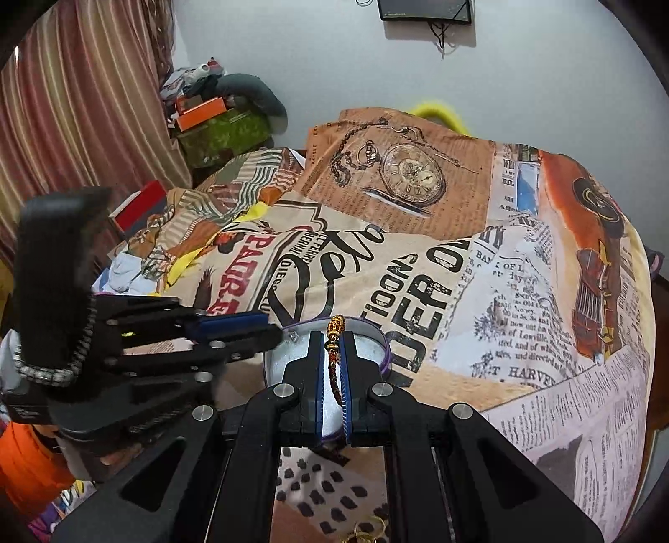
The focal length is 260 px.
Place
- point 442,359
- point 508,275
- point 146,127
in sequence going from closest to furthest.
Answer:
point 442,359, point 508,275, point 146,127

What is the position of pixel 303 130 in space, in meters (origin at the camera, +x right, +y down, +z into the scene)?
(-0.141, -0.911, 1.434)

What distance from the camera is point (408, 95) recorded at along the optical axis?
0.98 meters

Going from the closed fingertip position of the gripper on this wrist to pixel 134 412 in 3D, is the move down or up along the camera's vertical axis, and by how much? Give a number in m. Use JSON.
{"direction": "down", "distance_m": 0.018}

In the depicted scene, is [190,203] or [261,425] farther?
[190,203]

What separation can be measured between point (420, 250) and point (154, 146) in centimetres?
176.4

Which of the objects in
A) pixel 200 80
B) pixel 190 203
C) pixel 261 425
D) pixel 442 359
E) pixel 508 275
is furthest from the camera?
pixel 200 80

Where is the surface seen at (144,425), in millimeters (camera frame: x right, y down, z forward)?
(-72, 59, 71)

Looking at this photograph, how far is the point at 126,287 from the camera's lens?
584 mm

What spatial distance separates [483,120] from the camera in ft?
2.86

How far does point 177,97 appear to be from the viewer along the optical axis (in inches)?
43.72

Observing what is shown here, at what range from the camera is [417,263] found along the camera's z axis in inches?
10.00

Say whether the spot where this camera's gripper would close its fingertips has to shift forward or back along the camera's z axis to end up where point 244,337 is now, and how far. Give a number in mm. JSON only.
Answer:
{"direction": "forward", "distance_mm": 20}

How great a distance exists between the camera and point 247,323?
0.528ft

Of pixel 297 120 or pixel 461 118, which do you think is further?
pixel 297 120

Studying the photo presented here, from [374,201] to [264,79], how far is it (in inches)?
56.93

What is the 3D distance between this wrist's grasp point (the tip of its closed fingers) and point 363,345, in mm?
75

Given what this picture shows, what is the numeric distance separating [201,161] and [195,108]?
0.40 meters

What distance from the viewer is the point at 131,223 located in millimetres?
881

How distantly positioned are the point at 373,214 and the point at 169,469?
41.7 cm

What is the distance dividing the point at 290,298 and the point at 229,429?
19.5 cm

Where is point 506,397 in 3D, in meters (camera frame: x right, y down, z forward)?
(0.130, 0.088, 0.138)

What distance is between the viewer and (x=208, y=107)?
1.06 metres

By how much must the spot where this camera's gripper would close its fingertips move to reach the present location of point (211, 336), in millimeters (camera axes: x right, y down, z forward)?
(-68, -1, 10)

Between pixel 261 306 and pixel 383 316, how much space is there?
0.12 metres

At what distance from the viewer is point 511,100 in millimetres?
714
